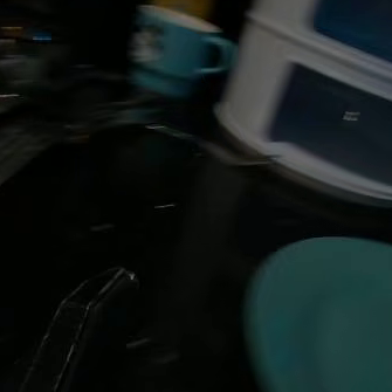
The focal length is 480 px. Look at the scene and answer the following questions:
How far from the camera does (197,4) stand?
569 millimetres

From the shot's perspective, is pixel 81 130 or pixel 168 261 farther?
pixel 81 130

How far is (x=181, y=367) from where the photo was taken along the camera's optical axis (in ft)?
0.64

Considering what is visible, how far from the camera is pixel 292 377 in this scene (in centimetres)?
18.9

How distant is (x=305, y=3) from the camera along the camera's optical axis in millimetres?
382

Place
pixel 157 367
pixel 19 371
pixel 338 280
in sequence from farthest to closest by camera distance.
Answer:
pixel 338 280 → pixel 157 367 → pixel 19 371

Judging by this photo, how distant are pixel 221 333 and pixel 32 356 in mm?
152

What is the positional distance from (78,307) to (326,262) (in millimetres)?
217

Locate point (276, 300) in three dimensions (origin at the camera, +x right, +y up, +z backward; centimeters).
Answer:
(4.0, -5.1, -22.9)

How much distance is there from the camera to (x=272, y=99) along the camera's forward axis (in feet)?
1.38

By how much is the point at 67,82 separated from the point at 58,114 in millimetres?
65

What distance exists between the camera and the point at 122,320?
9.9cm

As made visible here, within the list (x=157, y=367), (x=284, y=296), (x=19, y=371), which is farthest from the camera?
(x=284, y=296)

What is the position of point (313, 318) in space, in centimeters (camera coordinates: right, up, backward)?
(6.0, -6.2, -23.7)

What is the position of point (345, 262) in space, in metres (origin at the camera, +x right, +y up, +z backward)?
(0.092, -0.041, -0.286)

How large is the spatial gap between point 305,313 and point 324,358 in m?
0.03

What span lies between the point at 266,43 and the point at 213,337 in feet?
0.94

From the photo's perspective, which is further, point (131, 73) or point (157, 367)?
point (131, 73)

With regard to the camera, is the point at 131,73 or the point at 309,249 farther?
the point at 131,73

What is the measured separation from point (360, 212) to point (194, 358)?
256 millimetres

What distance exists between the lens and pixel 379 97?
379mm

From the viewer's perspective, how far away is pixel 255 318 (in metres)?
0.21

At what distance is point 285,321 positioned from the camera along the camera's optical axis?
0.22 meters
